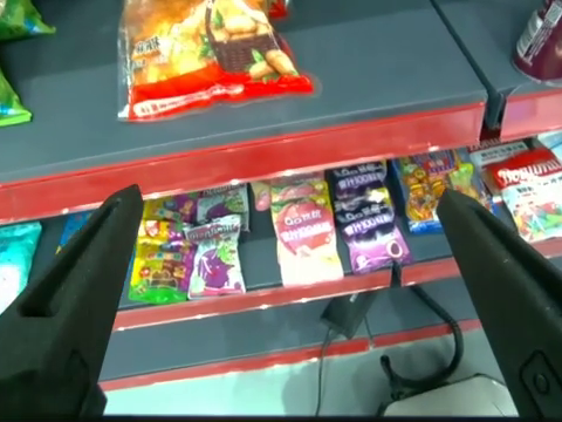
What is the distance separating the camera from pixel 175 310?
694mm

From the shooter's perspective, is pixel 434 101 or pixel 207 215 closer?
pixel 434 101

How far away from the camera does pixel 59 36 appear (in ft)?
1.45

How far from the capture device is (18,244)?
0.72 m

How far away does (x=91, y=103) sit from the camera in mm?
379

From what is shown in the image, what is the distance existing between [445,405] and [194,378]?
627 millimetres

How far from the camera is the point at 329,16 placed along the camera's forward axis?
427 millimetres

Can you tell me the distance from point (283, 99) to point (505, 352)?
308 millimetres

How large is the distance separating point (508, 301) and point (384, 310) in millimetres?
1031

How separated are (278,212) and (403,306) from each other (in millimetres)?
548

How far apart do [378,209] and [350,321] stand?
1.304 feet

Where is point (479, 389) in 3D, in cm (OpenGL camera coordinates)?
(45.1, -40.6, -87.6)

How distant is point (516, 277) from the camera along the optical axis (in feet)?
0.29

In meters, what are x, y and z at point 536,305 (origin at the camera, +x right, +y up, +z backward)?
(0.054, -0.020, -0.083)

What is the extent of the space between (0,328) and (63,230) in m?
0.79

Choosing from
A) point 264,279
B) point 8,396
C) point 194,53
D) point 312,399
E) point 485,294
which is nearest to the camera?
point 8,396

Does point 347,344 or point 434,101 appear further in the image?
point 347,344

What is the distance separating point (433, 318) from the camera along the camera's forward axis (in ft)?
3.44

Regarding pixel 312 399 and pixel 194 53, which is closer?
pixel 194 53

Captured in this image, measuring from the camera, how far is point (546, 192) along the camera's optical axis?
0.73 m

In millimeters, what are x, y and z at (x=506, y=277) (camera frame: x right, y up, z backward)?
(54, -16, -93)

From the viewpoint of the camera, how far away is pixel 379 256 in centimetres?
70.5

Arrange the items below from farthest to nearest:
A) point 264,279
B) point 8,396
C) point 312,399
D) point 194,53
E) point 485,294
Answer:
point 312,399 → point 264,279 → point 194,53 → point 485,294 → point 8,396
